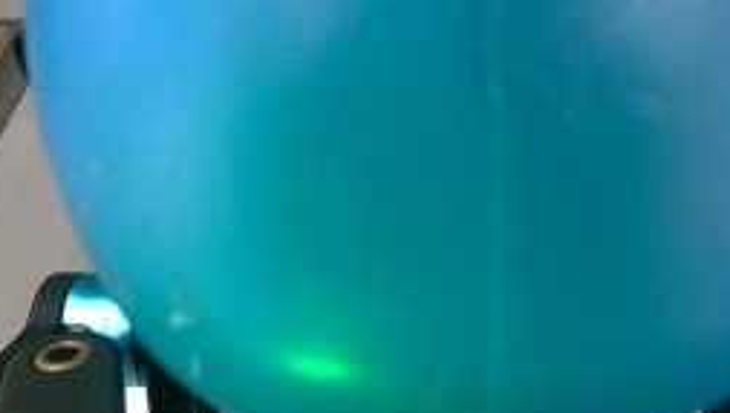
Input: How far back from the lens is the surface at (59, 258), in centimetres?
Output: The surface at (59, 258) sits about 108.2cm away.
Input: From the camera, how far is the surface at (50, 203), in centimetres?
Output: 116.8cm, roughly.
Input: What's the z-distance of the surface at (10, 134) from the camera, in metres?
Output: I'd estimate 1.298m.
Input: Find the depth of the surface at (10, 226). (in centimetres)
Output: Maybe 113.2cm.
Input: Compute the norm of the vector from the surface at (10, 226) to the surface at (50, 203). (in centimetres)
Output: roughly 8.3cm
